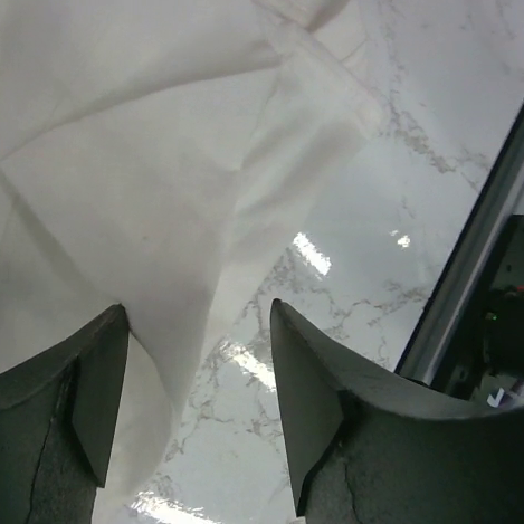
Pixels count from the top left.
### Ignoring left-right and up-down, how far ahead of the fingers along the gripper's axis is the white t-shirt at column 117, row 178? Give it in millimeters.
Roughly 56 millimeters

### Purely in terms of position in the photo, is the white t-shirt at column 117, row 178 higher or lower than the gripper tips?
Higher

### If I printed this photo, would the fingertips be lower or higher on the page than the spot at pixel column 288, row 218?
Lower

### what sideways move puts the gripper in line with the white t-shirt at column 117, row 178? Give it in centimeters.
3 centimeters left

